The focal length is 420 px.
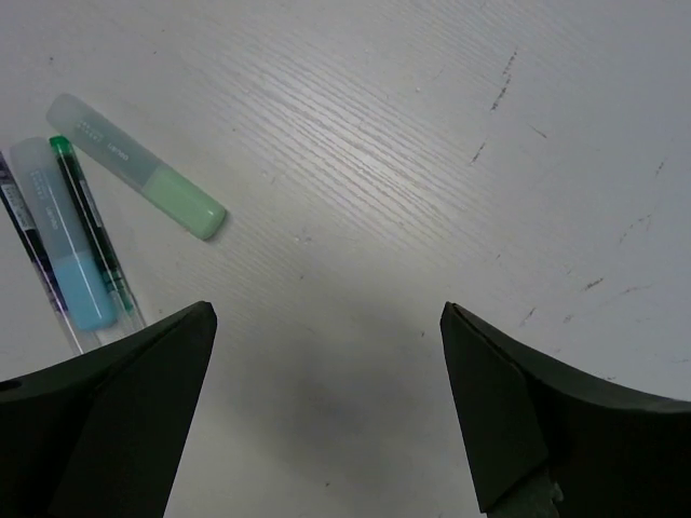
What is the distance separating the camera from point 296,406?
26.6 cm

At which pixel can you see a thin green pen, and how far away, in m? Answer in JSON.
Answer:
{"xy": [91, 231], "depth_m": 0.252}

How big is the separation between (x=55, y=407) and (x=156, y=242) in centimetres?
20.7

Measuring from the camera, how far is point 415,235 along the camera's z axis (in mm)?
256

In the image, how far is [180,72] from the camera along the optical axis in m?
0.251

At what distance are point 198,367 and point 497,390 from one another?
3.53 inches

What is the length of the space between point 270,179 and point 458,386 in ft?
0.566

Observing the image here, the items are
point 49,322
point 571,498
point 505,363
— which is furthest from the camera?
point 49,322

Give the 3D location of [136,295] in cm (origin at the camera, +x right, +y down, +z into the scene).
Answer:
(-13.0, 1.9, 26.2)

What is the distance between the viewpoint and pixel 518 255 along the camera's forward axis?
256mm

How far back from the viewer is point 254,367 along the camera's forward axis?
0.866 ft

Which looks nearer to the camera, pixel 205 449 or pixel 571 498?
pixel 571 498

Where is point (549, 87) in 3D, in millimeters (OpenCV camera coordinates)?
(120, -105, 248)

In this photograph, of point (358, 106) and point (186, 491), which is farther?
point (186, 491)

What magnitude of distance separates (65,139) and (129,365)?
226 millimetres

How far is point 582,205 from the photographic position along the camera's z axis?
253 millimetres

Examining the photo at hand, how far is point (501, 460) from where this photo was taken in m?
0.096

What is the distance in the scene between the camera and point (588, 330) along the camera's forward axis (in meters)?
0.259
